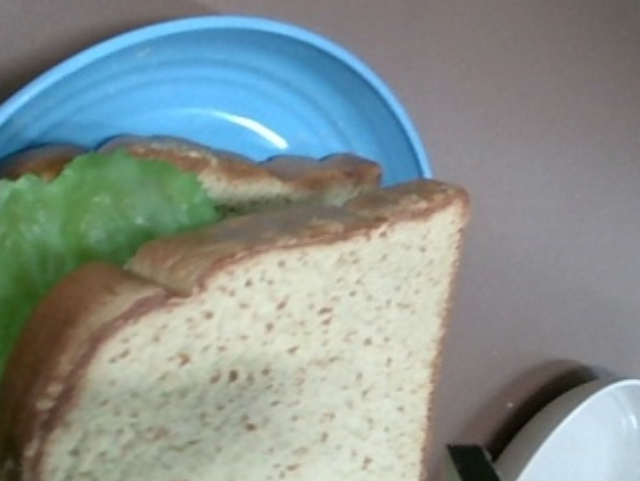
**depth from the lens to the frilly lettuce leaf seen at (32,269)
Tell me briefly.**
177 millimeters or so.

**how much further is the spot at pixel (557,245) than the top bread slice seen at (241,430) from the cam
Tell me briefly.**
About 231 millimeters.

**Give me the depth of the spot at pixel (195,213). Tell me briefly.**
192 millimeters or so.

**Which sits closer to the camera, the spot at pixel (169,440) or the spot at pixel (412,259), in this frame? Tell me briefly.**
the spot at pixel (169,440)

